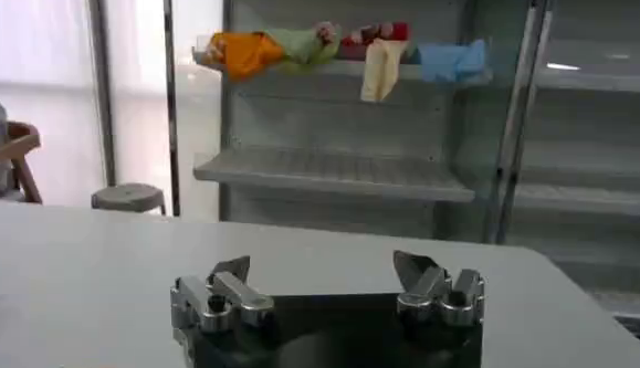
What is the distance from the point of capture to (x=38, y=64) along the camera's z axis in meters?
1.761

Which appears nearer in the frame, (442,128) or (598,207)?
(598,207)

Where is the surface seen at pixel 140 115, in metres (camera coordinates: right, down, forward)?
(-0.876, -0.334, 1.771)

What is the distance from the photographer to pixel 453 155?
1.427 meters

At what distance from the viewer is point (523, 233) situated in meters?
1.468

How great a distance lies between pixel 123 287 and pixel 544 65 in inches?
43.54

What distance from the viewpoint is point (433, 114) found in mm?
1435

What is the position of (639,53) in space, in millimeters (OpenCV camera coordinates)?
(1054, -430, 1211)

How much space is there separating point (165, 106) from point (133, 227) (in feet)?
4.272

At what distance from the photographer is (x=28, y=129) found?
1.553m

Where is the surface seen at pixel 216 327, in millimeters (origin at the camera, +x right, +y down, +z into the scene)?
(-37, 51, 128)

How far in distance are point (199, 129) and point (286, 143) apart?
36.5 cm

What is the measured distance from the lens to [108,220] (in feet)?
2.011

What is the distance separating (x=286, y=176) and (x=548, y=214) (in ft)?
3.475

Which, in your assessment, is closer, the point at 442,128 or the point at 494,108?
the point at 494,108

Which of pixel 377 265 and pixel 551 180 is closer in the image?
pixel 377 265

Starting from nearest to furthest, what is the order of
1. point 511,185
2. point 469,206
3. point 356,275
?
point 356,275 → point 511,185 → point 469,206

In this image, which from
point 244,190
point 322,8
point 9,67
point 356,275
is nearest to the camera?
point 356,275

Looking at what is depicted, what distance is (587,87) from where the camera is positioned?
3.401 ft

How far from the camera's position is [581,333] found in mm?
406

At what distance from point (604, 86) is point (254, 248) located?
42.93 inches

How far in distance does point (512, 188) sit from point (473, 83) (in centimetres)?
32.0

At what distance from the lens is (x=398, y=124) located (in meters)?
1.458
